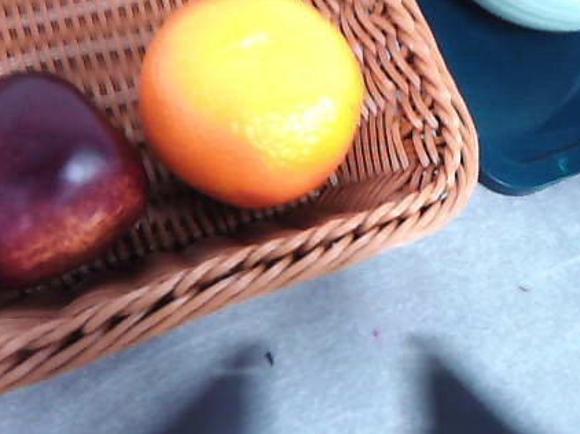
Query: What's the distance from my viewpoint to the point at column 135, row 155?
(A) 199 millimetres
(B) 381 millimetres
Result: (A)
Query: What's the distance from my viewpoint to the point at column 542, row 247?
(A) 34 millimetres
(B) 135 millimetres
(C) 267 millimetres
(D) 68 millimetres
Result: (C)
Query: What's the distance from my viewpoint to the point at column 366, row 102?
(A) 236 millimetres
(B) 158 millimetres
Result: (A)
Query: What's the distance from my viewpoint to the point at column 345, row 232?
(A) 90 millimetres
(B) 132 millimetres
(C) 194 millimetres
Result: (C)
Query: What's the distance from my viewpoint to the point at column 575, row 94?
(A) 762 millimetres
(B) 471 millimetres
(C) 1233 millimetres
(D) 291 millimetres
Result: (D)
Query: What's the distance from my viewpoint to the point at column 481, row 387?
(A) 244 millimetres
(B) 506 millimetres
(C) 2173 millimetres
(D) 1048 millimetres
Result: (A)
